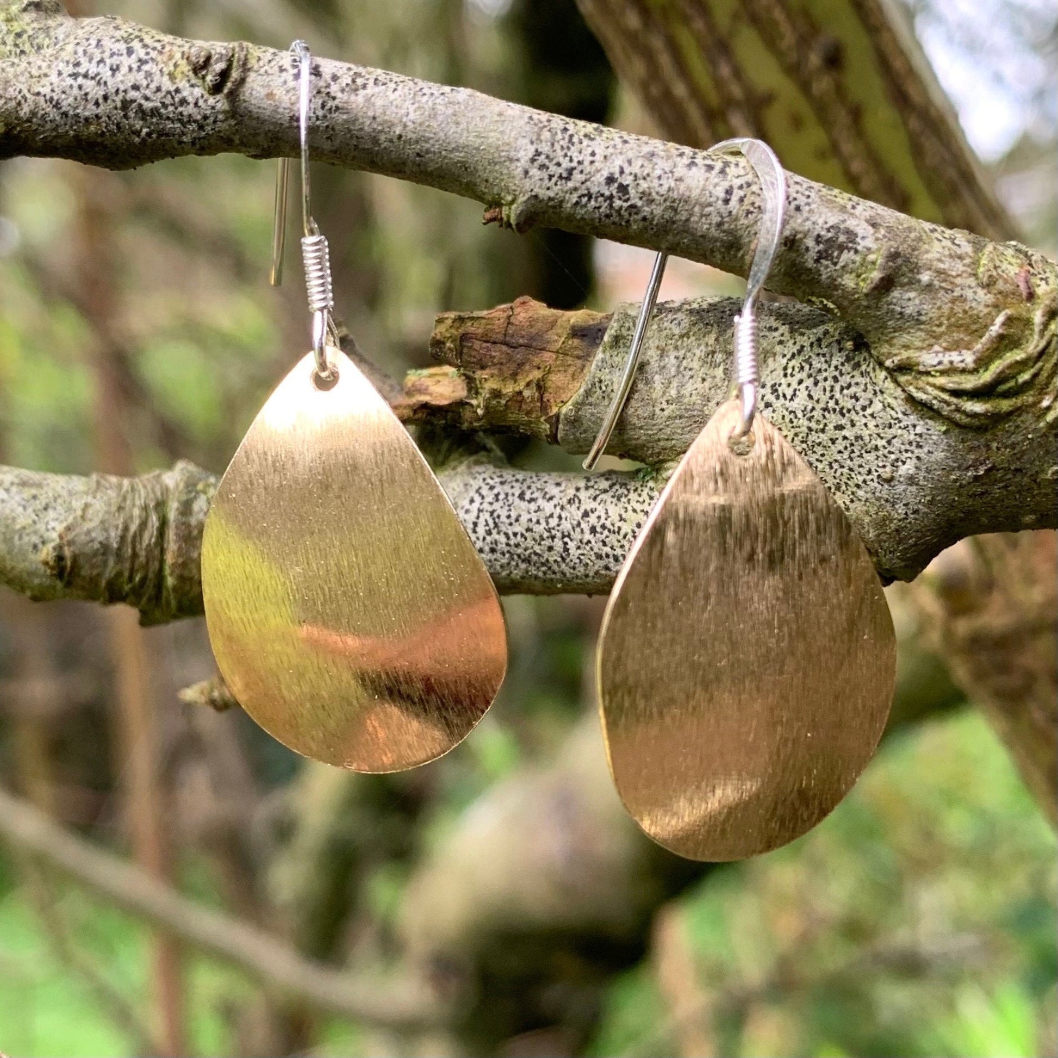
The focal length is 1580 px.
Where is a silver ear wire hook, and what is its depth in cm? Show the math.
Location: (310, 228)
Endpoints: (291, 47), (319, 377)
Span in pixels = √((319 − 291)² + (377 − 47)²) = 331 px
True span ≈ 2.1 cm
Distance from the camera = focal length × true span / span in pixels = 1580 × 2.1 / 331 = 10.0 cm
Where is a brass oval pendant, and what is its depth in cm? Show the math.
Location: (744, 652)
Endpoints: (728, 858), (760, 417)
Span in pixels = √((760 − 728)² + (858 − 417)²) = 442 px
True span ≈ 2.6 cm
Distance from the camera = focal length × true span / span in pixels = 1580 × 2.6 / 442 = 9.3 cm
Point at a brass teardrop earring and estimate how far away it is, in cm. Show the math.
Location: (345, 560)
Endpoints: (292, 47), (382, 766)
Span in pixels = √((382 − 292)² + (766 − 47)²) = 725 px
True span ≈ 4.5 cm
Distance from the camera = focal length × true span / span in pixels = 1580 × 4.5 / 725 = 9.8 cm
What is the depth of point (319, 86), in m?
0.087
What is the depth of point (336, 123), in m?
0.087
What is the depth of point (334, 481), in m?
0.097
